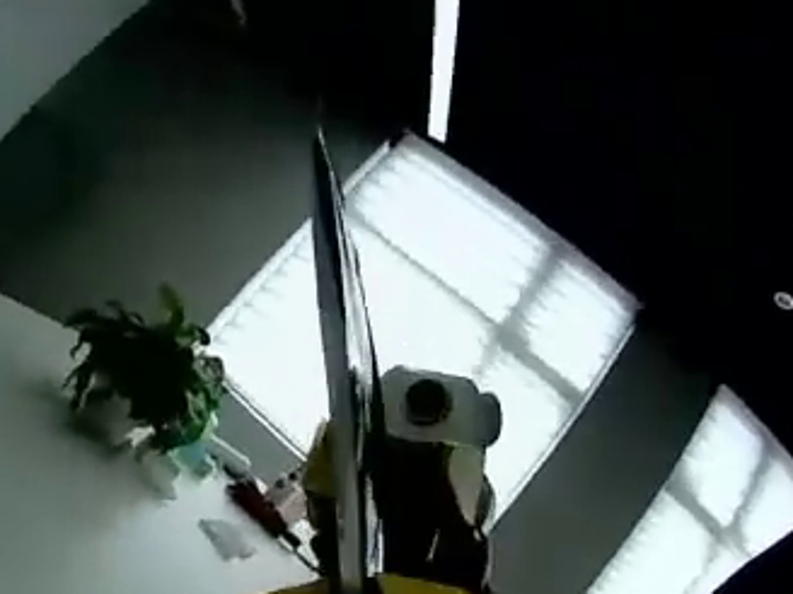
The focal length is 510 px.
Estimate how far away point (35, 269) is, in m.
2.80
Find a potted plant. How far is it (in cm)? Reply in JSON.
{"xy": [141, 370], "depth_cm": 104.4}
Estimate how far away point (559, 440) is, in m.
2.37
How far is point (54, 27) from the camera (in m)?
2.14
